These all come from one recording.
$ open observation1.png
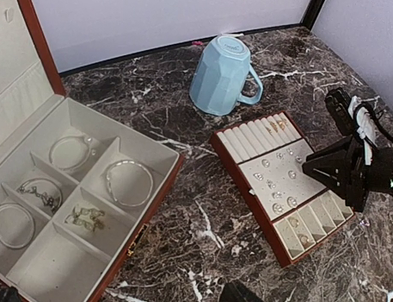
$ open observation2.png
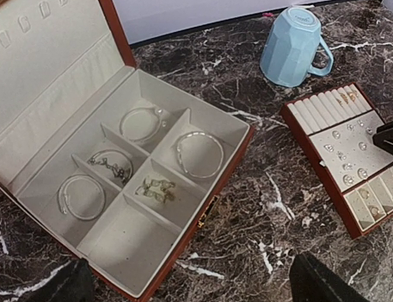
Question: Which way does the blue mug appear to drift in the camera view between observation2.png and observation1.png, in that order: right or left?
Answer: left

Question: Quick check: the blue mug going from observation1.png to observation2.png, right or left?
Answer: right

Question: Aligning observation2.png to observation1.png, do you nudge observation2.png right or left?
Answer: left

